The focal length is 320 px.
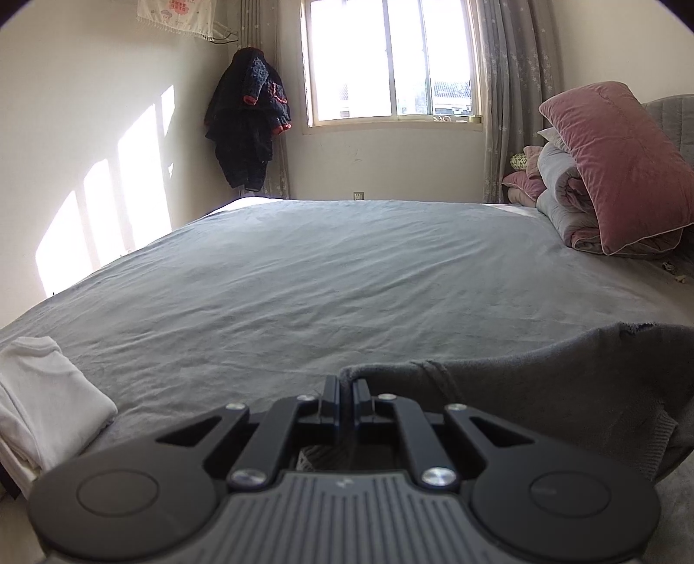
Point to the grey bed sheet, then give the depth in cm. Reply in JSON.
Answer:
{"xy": [347, 277], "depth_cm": 66.8}

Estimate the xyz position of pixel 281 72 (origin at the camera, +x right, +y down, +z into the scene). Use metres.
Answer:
(-0.519, -1.933, 2.137)

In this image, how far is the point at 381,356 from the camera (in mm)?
426

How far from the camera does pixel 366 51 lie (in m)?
2.02

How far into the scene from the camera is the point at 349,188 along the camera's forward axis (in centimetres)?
250.0

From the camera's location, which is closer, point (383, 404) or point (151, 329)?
point (383, 404)

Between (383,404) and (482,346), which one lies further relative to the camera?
(482,346)

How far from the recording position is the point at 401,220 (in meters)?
1.10

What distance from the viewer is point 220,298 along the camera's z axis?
61.2 centimetres

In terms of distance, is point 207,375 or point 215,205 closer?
point 207,375

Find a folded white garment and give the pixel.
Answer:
(39, 398)

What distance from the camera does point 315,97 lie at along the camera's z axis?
2.29 meters

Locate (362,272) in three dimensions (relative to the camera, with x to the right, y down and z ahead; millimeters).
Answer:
(38, -72, 689)

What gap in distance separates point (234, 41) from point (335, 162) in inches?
57.35

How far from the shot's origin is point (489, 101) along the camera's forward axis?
178.8 centimetres

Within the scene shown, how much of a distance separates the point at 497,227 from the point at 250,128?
1873 mm

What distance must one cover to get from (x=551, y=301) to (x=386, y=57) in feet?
8.15

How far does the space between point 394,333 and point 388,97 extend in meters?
2.44

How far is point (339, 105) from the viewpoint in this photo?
229.4cm
